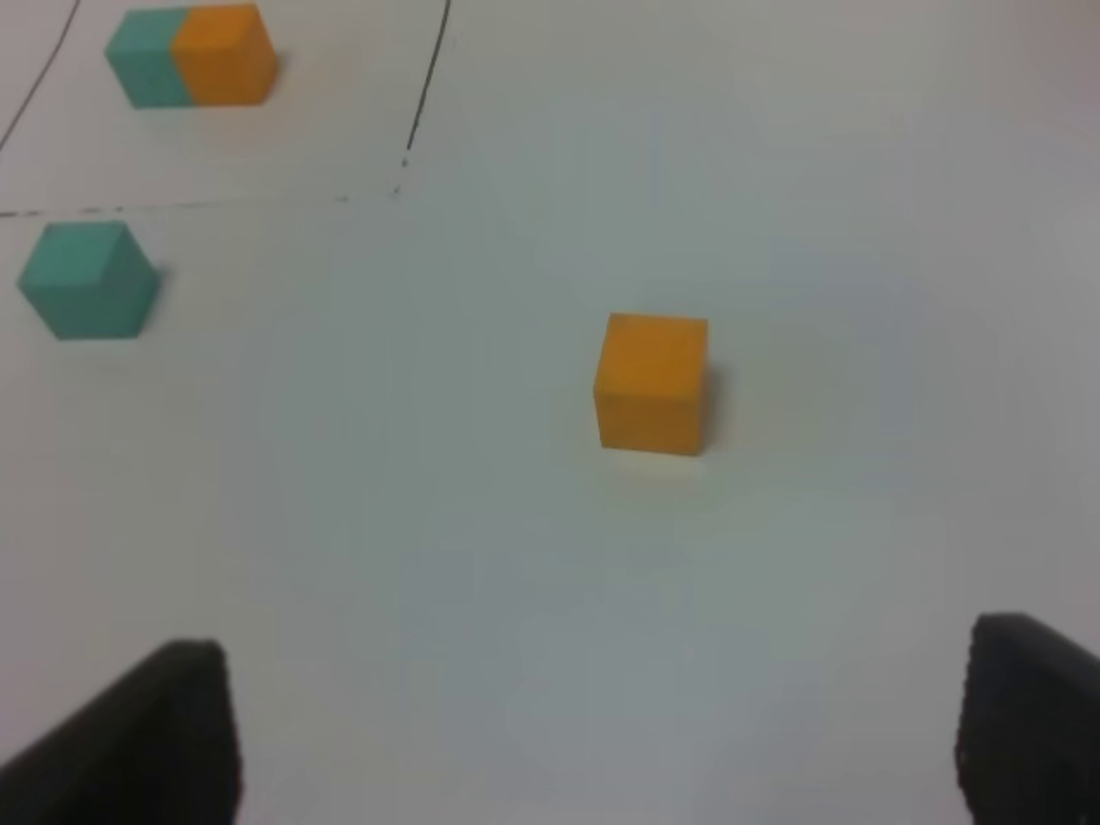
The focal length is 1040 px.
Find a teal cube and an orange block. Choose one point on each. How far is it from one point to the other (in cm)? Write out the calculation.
Teal cube: pixel (90, 282), depth ≈ 47.0 cm
Orange block: pixel (650, 377), depth ≈ 39.6 cm
Gap in the image plane ≈ 24.7 cm
Depth gap = 47.0 - 39.6 = 7.4 cm
Distance = sqrt(gap in the image plane^2 + depth gap^2) = sqrt(24.7^2 + 7.4^2) = 25.8 cm
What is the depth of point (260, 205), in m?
0.543
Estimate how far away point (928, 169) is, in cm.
51.1
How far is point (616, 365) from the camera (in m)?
0.402
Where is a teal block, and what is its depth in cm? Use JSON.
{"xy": [140, 50], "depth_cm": 57.4}
